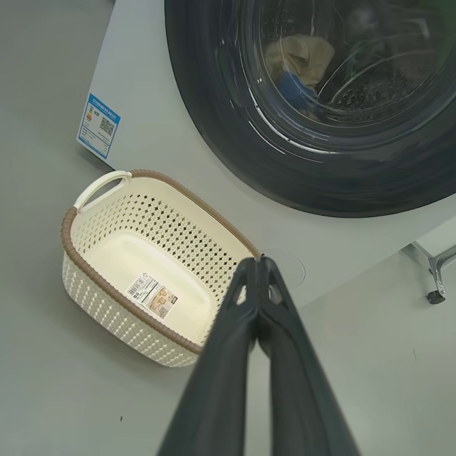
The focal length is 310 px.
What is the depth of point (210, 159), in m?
0.53
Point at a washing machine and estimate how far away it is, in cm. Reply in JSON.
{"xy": [340, 114], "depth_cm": 46.5}
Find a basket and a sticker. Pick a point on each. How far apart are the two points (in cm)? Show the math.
Basket: at (157, 251), depth ≈ 57.1 cm
Sticker: at (101, 119), depth ≈ 54.9 cm
Offset in the image plane ≈ 25.7 cm
Depth offset = 57.1 − 54.9 = 2.2 cm
Distance = √(offset in the image plane² + depth offset²) = √(25.7² + 2.2²) = 25.8 cm
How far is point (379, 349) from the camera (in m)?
0.82
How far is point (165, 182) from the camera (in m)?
0.51
